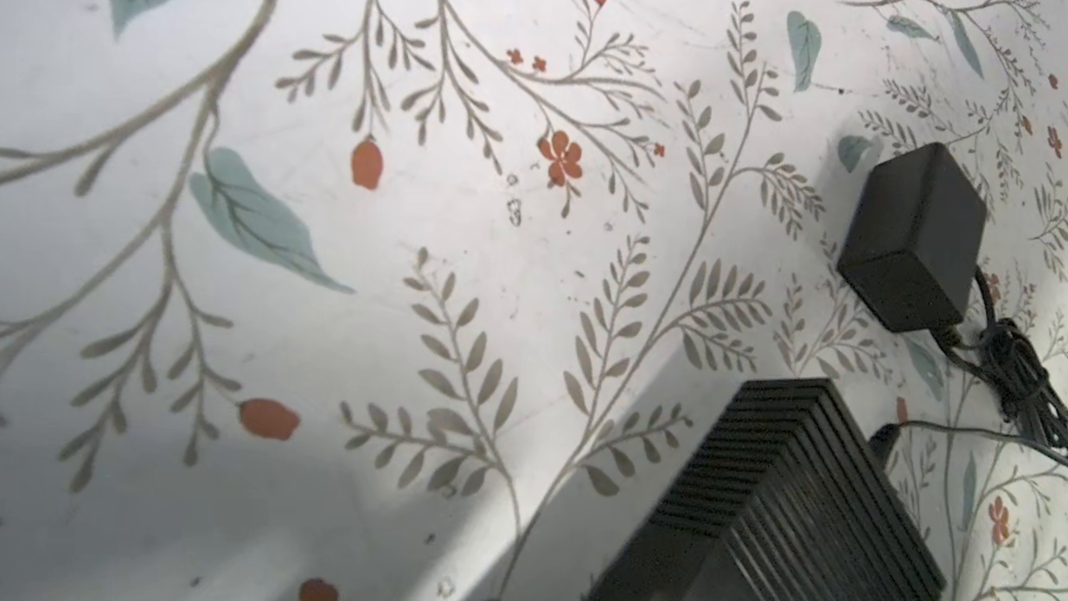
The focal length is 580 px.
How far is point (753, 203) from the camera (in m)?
0.182
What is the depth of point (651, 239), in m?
0.158
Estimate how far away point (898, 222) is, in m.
0.188
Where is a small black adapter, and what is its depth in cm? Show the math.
Location: (922, 214)
Edges: (852, 223), (977, 250)
Apparent span = sqrt((977 - 852)^2 + (250 - 223)^2) = 128 px
Physical span ≈ 4.1 cm
Depth = focal length * physical span / apparent span = 580 * 4.1 / 128 = 18.6 cm
